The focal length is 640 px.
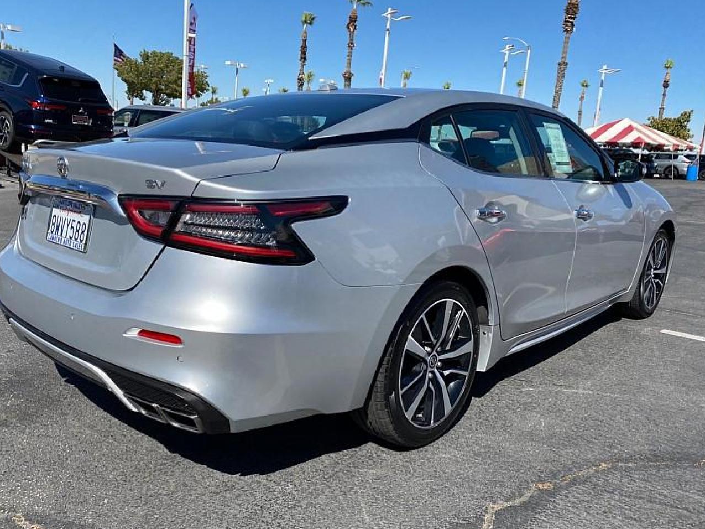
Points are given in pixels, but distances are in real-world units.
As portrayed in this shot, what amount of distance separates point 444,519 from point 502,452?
640mm

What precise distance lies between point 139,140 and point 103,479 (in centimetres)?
140

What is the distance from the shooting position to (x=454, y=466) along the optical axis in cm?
276

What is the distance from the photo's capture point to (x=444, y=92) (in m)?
3.29

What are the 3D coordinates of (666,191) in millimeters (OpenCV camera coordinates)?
(12239, -2866, 25313)

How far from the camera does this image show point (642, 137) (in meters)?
34.3

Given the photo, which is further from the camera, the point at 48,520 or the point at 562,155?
the point at 562,155

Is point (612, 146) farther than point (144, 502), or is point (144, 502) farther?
point (612, 146)

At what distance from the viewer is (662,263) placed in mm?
5438

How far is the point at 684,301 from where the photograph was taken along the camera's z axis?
622 cm

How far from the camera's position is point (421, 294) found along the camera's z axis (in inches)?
104

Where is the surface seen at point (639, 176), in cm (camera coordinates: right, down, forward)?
(202, -62, 455)

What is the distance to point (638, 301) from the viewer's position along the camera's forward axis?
5.13m

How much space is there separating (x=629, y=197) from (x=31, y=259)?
378cm

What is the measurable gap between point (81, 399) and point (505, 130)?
8.58 ft

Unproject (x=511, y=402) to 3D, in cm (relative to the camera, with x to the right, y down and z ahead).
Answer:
(86, 74, 349)

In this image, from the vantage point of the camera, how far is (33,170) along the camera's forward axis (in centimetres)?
283

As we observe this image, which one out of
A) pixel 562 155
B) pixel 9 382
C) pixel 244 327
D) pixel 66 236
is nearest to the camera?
pixel 244 327

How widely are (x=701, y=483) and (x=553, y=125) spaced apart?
222cm

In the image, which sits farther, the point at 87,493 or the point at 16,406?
the point at 16,406

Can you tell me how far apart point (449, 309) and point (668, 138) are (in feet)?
126

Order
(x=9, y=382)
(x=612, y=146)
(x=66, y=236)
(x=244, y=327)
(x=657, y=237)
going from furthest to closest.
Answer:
(x=612, y=146), (x=657, y=237), (x=9, y=382), (x=66, y=236), (x=244, y=327)

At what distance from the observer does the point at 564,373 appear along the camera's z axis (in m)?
3.99
